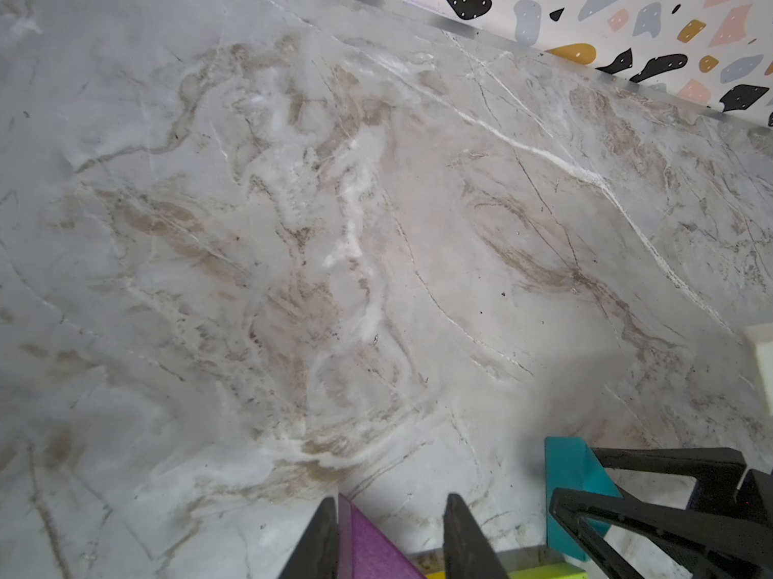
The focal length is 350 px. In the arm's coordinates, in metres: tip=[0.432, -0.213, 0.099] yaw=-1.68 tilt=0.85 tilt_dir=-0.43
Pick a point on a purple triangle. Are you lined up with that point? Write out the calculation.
Purple triangle: pixel (372, 557)
Going straight down, the gripper lands at: (333, 482)
Offset right in the picture ≈ 0.012 m
Offset up in the picture ≈ -0.025 m
Picture right, in the arm's axes = (cos(yaw), sin(yaw)) = (cos(-1.68), sin(-1.68)) = (-0.109, -0.994)
Picture up, in the arm's axes = (-sin(yaw), cos(yaw)) = (0.994, -0.109)
Move = offset right × picture right + offset up × picture up = 0.012 × (-0.109, -0.994) + (-0.025) × (0.994, -0.109) = (-0.026, -0.009) m
Target = tip + move = (0.432, -0.213) + (-0.026, -0.009) = (0.406, -0.222) m
Length of the move = √((-0.026)² + (-0.009)²) = 0.028 m
Lined up (within 0.02 m)? 0.028 ≥ 0.02, so no
